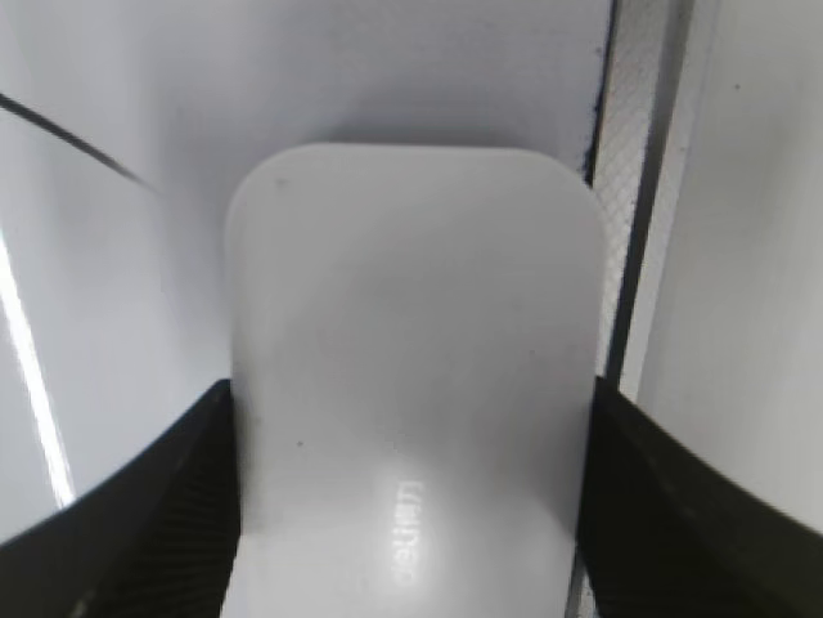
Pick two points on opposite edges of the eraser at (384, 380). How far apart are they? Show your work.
Real size ≈ 5.9 cm
Opposite edges: (233, 380), (593, 382)
Size in the image = √((593 - 233)² + (382 - 380)²) = 360 px
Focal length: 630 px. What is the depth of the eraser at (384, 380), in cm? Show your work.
Distance = focal length × real size / size in the image = 630 × 5.9 / 360 = 10.3 cm
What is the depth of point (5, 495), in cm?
16.6
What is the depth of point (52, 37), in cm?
12.2
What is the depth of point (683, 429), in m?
0.17
